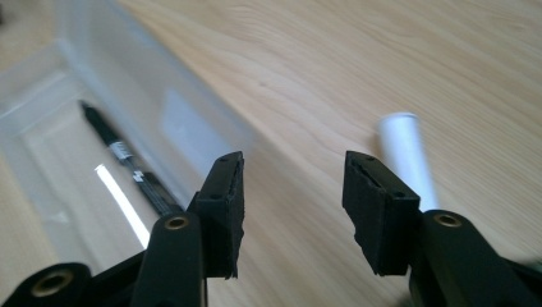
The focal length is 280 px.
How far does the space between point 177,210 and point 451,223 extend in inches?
6.12

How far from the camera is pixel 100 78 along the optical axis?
0.233 m

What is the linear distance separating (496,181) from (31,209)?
0.310 m

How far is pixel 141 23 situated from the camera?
0.257 meters

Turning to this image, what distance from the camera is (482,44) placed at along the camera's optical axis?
0.732 ft

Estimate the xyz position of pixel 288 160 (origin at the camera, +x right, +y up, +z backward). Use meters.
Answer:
(0.012, -0.005, -0.192)

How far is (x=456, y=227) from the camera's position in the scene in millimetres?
65

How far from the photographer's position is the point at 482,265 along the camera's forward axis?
0.177ft

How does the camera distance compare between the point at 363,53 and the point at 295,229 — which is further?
the point at 363,53

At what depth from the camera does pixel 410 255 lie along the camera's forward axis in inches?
2.85

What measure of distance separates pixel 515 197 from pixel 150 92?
26.7 centimetres

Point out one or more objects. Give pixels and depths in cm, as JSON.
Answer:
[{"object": "pen", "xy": [128, 165], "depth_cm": 19.1}, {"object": "box wall", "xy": [159, 109], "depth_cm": 21.6}, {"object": "cylinder", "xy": [409, 159], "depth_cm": 16.3}]

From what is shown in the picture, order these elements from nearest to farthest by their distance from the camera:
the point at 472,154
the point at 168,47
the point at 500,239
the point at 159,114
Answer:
the point at 500,239
the point at 472,154
the point at 159,114
the point at 168,47

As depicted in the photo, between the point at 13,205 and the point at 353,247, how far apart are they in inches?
9.04

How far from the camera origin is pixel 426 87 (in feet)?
0.687

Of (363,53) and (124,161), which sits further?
(363,53)

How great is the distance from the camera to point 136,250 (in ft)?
0.569

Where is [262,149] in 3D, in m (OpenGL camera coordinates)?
(-0.006, 0.003, -0.197)
